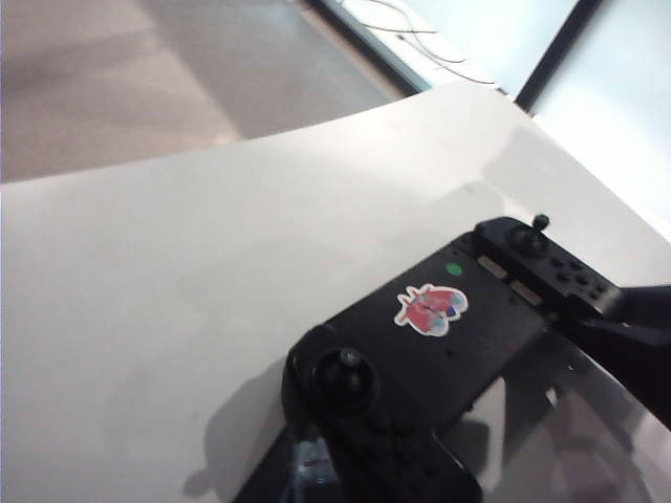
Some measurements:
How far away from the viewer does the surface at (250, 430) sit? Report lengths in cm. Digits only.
23.4

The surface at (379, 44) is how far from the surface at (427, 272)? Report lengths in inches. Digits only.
68.7

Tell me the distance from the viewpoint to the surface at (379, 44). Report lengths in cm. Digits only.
184.3

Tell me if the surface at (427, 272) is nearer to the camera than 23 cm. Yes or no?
no

